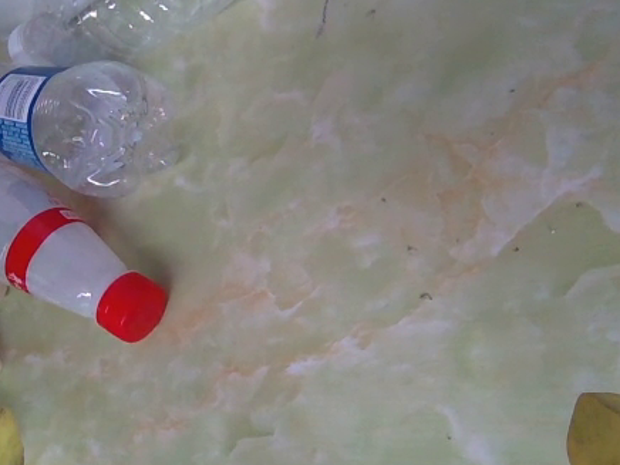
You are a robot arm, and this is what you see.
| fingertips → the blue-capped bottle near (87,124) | 19.3 cm. |
